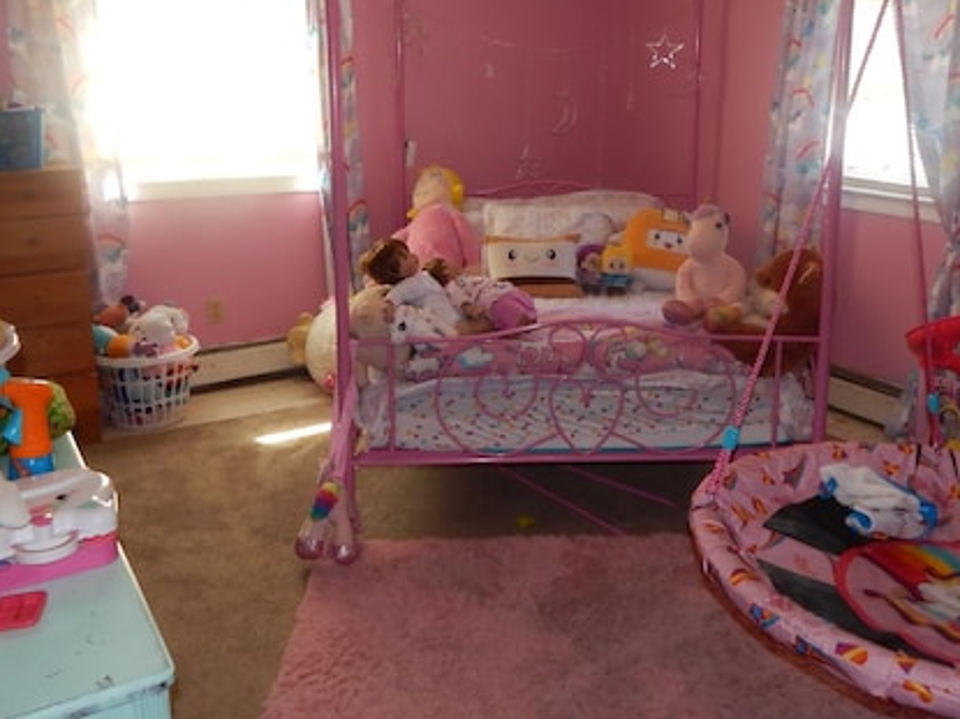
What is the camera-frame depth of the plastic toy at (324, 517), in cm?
282.2
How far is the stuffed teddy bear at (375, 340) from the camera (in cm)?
288.0
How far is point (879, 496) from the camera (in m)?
2.19
